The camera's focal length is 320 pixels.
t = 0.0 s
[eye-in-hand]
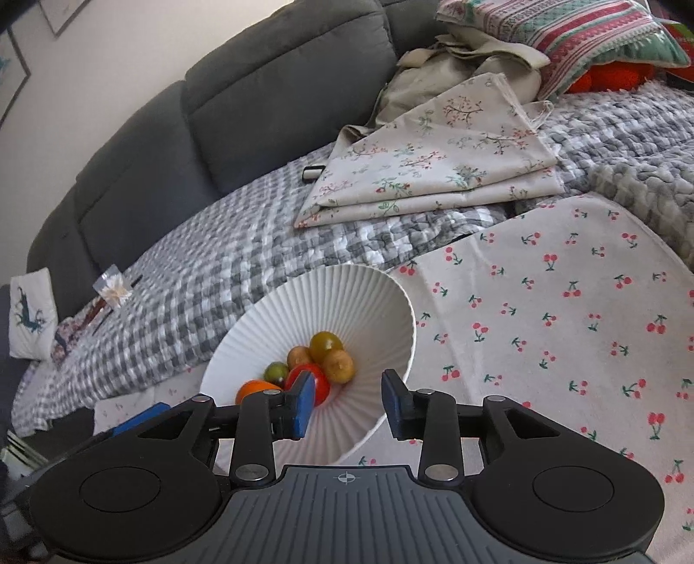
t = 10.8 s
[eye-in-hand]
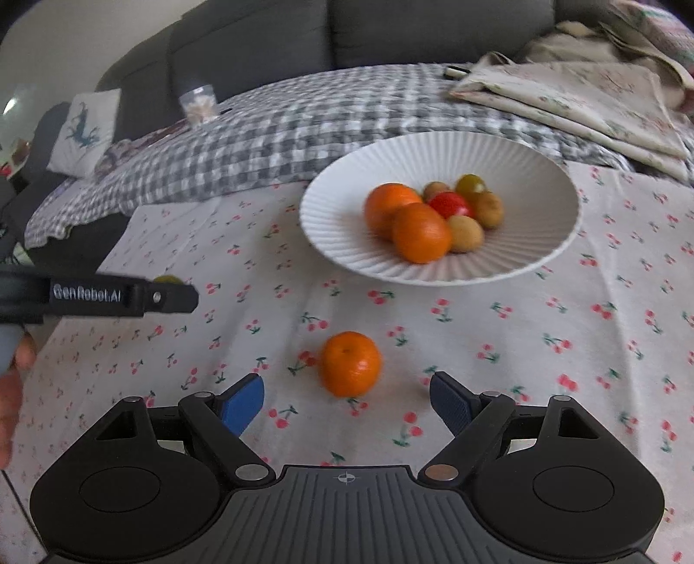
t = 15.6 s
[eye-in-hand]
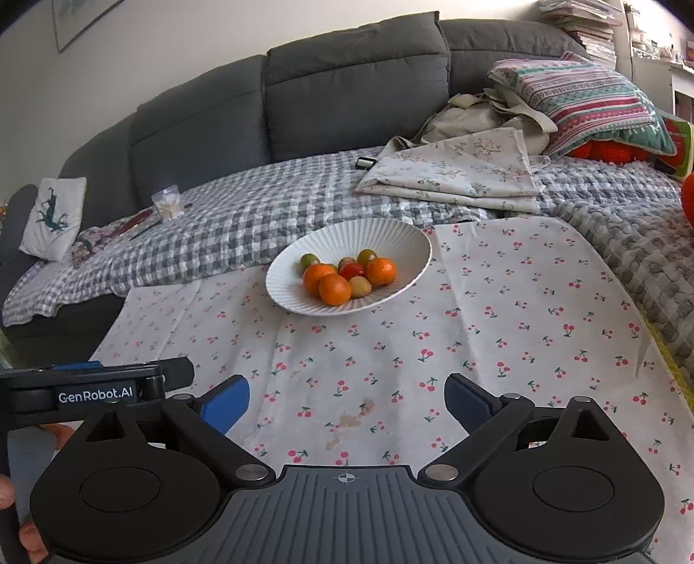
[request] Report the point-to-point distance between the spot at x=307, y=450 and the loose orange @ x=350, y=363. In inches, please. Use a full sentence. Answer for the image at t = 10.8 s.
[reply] Taking depth into account, the spot at x=307, y=450 and the loose orange @ x=350, y=363 are 2.1 in apart.
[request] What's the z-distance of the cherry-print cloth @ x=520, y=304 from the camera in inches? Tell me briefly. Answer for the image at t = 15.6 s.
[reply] The depth of the cherry-print cloth @ x=520, y=304 is 12.9 in.
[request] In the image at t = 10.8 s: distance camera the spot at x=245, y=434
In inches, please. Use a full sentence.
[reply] The estimated depth of the spot at x=245, y=434 from the camera is 6.7 in.
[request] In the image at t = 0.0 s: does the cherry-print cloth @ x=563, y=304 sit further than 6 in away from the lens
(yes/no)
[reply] Yes
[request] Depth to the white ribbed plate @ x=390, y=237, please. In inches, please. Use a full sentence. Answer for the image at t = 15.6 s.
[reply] By my estimate, the white ribbed plate @ x=390, y=237 is 17.9 in from the camera.
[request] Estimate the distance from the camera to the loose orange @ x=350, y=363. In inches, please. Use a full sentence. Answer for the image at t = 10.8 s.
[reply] The estimated depth of the loose orange @ x=350, y=363 from the camera is 6.4 in.
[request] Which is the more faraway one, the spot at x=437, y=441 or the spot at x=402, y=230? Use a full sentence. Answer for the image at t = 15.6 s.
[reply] Ranking the spot at x=437, y=441 and the spot at x=402, y=230 by depth, the farther comes out as the spot at x=402, y=230.
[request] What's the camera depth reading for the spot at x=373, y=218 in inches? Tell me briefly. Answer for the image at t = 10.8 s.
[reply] The spot at x=373, y=218 is at a depth of 8.5 in.
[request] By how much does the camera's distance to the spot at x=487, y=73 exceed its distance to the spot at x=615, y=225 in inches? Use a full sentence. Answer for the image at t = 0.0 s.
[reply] The distance from the camera to the spot at x=487, y=73 minus the distance to the spot at x=615, y=225 comes out to 5.1 in.
